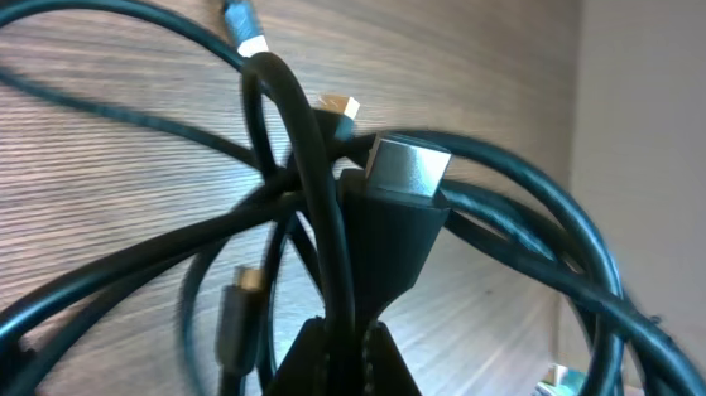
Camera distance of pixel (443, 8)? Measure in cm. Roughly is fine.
The depth is 36 centimetres.

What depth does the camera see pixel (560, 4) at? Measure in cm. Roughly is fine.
It's 62 centimetres away.

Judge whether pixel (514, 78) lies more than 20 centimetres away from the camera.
yes

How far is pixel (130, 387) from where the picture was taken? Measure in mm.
Pixel (130, 387) sits about 186 millimetres away.

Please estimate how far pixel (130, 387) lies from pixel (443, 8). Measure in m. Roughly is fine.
Around 0.36 metres, point to point.

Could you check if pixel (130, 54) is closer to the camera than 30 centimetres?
yes

